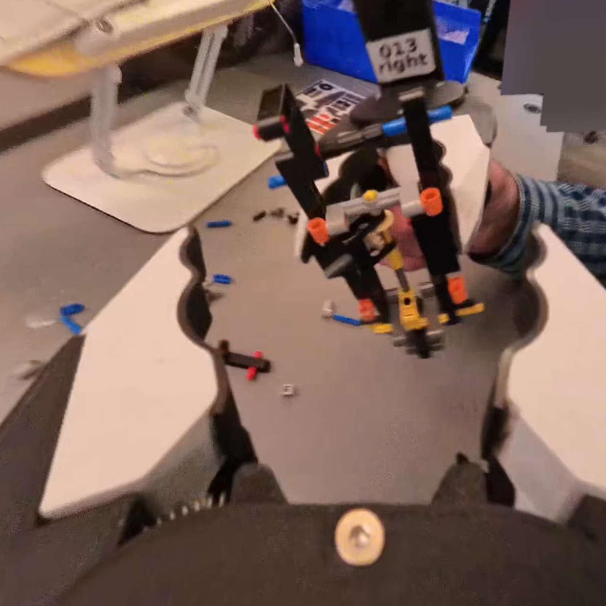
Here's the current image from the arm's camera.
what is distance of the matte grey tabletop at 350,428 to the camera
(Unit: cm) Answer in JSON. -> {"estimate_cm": 30.5}
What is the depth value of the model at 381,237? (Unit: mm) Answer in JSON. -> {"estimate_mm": 175}
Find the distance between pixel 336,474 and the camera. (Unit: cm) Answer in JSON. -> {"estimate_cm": 28.7}
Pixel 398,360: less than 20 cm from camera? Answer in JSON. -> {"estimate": false}
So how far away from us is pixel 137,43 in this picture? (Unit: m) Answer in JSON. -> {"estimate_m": 0.312}
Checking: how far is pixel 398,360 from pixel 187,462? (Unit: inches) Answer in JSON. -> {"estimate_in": 11.3}
